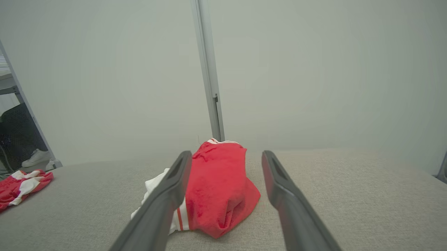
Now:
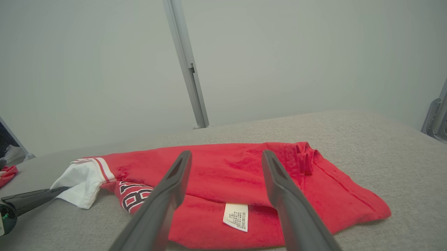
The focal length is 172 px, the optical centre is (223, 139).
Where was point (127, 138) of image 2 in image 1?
[148, 155]
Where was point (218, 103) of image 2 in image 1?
[236, 130]
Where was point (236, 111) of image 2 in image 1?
[253, 139]
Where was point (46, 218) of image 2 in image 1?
[83, 224]
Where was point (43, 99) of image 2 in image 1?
[79, 113]
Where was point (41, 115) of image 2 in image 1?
[74, 127]
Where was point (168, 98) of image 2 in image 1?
[191, 122]
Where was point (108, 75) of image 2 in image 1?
[141, 98]
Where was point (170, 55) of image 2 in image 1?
[197, 85]
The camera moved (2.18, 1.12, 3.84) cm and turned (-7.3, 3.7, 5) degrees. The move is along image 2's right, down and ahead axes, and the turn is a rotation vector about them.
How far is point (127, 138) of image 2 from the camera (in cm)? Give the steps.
Same point in image 1: (148, 155)
Lens distortion: small
Without the rotation = (148, 155) rotated by (7.3, -3.7, -5) degrees = (136, 140)
Parallax in x = 136 − 127 = 9 px, too small to triangulate
Depth ≈ 82.1 cm
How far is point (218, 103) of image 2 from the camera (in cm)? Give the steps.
Same point in image 1: (236, 130)
Lens distortion: small
Without the rotation = (236, 130) rotated by (7.3, -3.7, -5) degrees = (223, 107)
Parallax in x = 223 − 218 = 5 px, too small to triangulate
Depth ≈ 71.8 cm
